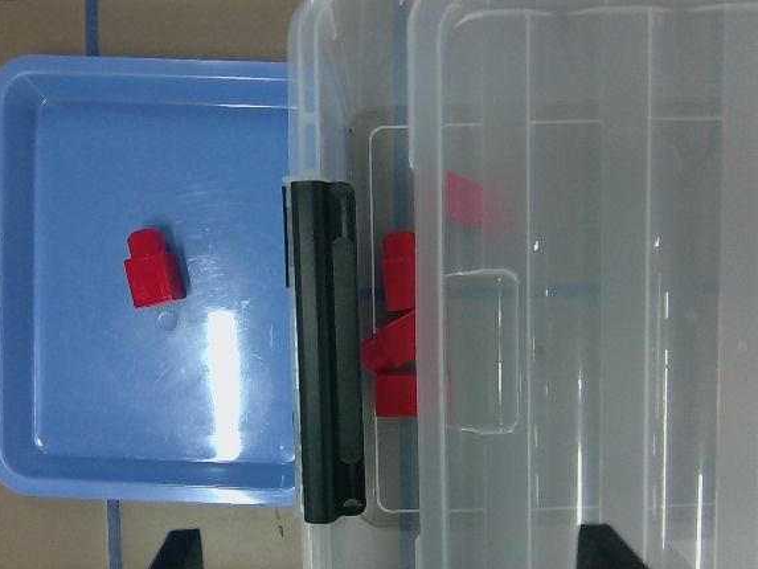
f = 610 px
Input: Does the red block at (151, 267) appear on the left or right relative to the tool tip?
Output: left
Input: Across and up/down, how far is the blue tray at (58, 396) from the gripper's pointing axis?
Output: left: 9.5 inches; down: 1.7 inches
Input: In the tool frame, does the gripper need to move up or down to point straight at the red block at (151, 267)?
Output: up
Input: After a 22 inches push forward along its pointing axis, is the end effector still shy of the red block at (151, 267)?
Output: no
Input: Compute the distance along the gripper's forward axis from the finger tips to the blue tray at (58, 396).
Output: about 13.1 inches
